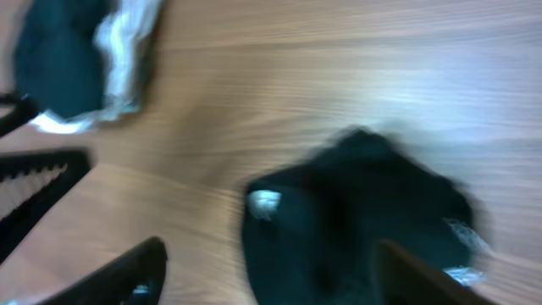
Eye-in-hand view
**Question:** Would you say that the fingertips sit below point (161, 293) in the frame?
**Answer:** No.

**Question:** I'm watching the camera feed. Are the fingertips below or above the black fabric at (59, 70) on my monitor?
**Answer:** Below.

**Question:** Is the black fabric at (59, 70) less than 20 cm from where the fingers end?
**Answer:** No.

